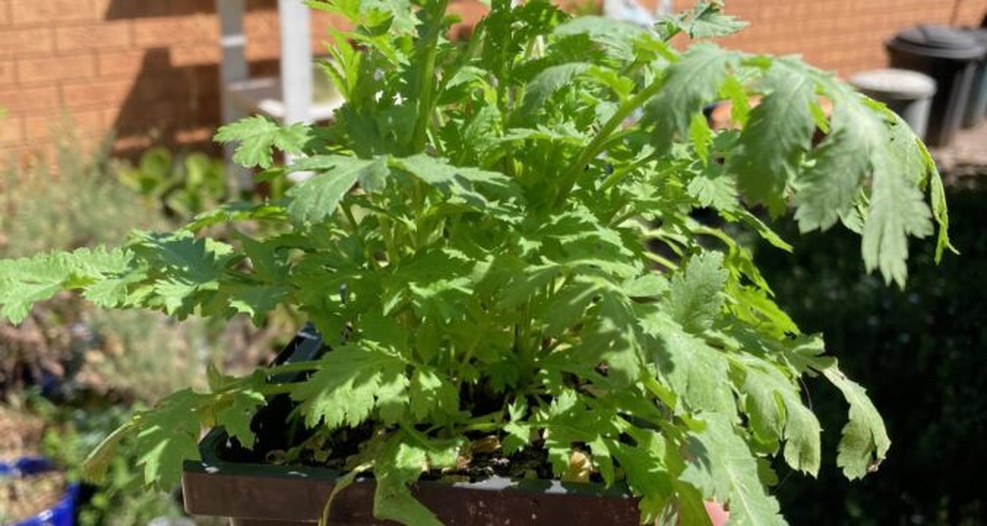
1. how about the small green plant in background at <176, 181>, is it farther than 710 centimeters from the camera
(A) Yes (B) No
(B) No
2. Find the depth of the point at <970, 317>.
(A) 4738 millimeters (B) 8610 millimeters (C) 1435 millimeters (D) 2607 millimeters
(D) 2607 millimeters
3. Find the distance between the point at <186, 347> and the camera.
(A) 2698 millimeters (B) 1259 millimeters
(A) 2698 millimeters
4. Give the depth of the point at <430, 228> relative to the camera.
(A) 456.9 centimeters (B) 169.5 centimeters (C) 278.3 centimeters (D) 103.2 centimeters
(B) 169.5 centimeters
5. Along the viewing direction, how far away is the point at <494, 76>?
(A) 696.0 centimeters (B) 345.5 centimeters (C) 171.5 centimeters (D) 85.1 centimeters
(C) 171.5 centimeters
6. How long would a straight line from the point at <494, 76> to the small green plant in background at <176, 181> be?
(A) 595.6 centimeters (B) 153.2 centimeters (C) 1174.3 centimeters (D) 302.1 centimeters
(B) 153.2 centimeters
